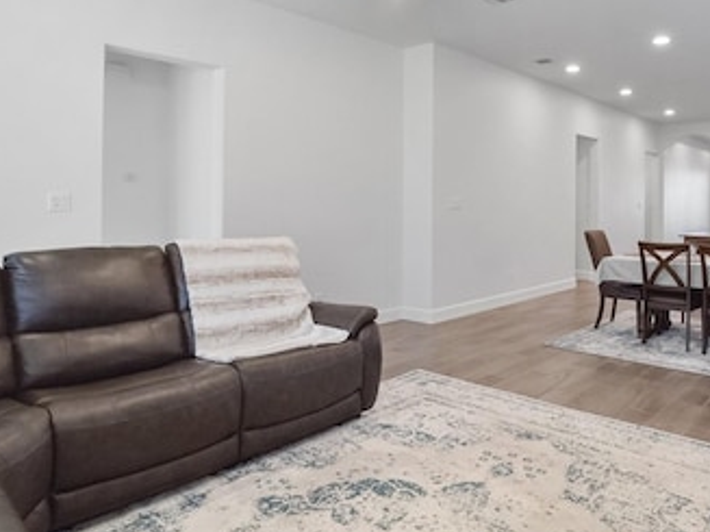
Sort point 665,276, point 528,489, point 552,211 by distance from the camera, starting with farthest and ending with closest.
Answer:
1. point 552,211
2. point 665,276
3. point 528,489

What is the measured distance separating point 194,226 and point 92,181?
1.01m

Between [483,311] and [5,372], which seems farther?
[483,311]

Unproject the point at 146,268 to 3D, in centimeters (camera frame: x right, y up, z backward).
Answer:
(-102, 2, -309)

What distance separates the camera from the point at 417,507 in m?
2.40

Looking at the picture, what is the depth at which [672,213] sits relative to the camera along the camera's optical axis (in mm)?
10290

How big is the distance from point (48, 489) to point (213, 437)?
1.99 ft

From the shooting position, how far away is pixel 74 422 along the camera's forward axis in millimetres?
2331

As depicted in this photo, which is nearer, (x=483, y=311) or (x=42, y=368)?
(x=42, y=368)

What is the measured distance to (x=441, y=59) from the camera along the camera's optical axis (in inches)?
220

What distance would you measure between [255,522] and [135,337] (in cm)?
106

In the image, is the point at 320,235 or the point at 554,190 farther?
the point at 554,190

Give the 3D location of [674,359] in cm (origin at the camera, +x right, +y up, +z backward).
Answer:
(253, -73, -424)

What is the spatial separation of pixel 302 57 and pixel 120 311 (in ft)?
9.77

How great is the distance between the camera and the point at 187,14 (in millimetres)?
4267

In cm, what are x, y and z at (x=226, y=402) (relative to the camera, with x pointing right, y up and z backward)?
(-53, -58, -270)

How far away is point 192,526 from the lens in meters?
2.38

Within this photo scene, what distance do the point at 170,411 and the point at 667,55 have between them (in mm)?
5701

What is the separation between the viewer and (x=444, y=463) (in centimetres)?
275

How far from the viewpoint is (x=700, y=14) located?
4.13 meters

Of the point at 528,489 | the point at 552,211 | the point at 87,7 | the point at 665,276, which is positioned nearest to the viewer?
the point at 528,489

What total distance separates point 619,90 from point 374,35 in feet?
12.9

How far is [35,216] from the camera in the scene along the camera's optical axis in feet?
12.6
